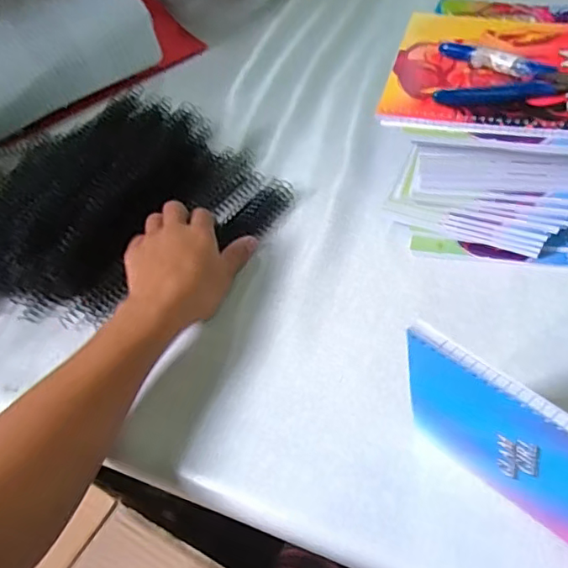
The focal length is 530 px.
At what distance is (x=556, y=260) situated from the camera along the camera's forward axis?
439 mm

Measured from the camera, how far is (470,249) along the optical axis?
46.5cm

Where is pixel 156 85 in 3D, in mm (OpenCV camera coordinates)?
(-140, -229, 689)

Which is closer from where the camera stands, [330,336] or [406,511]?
[406,511]

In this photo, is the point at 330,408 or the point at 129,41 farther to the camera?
the point at 129,41

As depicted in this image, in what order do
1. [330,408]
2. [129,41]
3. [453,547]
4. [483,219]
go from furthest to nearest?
[129,41], [483,219], [330,408], [453,547]

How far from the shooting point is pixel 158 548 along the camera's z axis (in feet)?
1.610

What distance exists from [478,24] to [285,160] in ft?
0.740

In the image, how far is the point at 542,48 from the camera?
0.431 meters

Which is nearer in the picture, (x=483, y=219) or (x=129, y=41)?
(x=483, y=219)

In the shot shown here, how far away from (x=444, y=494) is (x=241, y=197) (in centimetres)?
34.1

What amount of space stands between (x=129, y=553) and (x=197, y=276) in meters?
0.268

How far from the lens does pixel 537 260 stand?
0.443 meters

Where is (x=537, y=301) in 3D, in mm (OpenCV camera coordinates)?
(217, 16, 423)

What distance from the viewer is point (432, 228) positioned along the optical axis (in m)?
0.469

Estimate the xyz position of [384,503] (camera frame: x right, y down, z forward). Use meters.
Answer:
(0.071, 0.154, 0.351)

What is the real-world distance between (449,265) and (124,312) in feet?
0.884

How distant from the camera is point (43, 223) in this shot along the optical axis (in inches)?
18.44

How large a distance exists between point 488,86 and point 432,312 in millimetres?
186

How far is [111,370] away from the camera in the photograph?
390mm

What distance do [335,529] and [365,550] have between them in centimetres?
2.4

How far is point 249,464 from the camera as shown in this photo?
38.9 cm

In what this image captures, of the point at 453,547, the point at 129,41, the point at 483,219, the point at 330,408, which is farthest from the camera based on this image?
the point at 129,41
